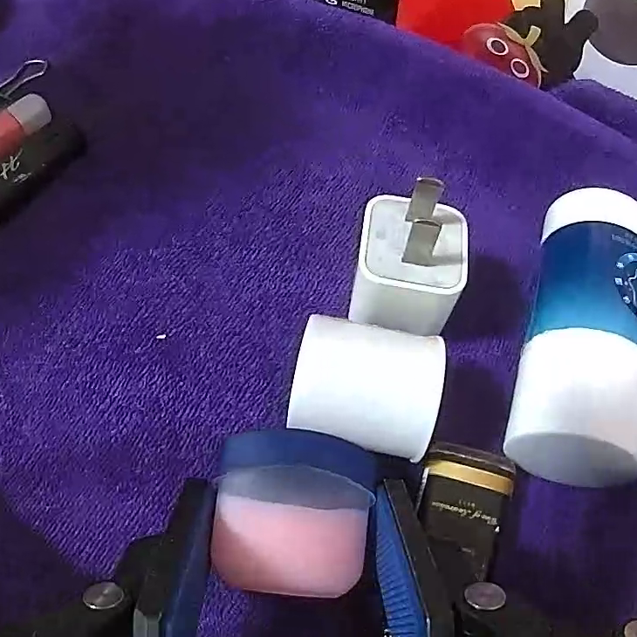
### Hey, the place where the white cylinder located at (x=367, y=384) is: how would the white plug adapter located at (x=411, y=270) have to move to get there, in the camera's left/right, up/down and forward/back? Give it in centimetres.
left by 1.1 centimeters, down by 2.5 centimeters and back by 0.9 centimeters

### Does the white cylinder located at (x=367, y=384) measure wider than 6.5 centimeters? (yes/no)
no

